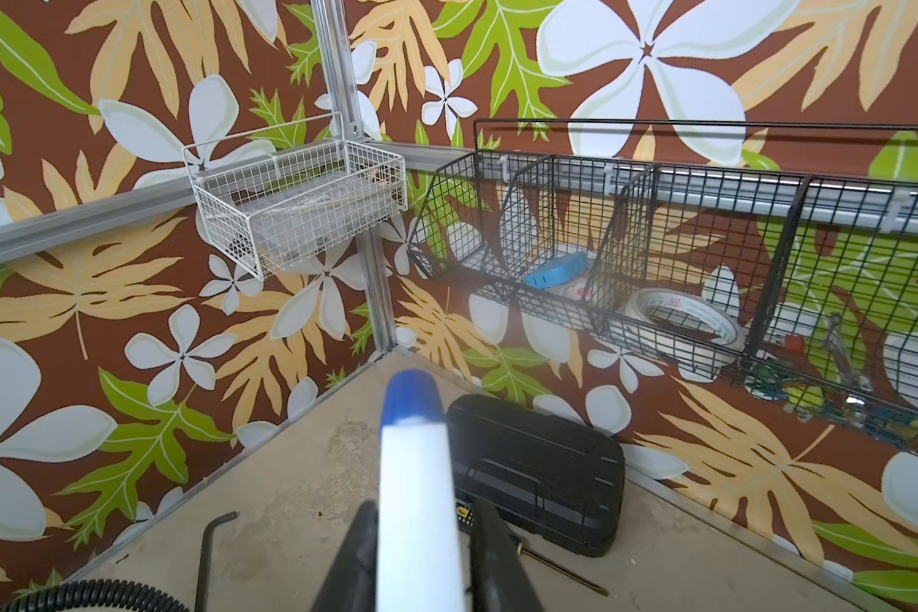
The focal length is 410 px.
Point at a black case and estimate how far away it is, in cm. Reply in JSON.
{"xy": [536, 463], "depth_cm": 52.8}
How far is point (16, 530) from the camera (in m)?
0.527
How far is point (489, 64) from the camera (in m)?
0.509
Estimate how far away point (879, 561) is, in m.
0.431
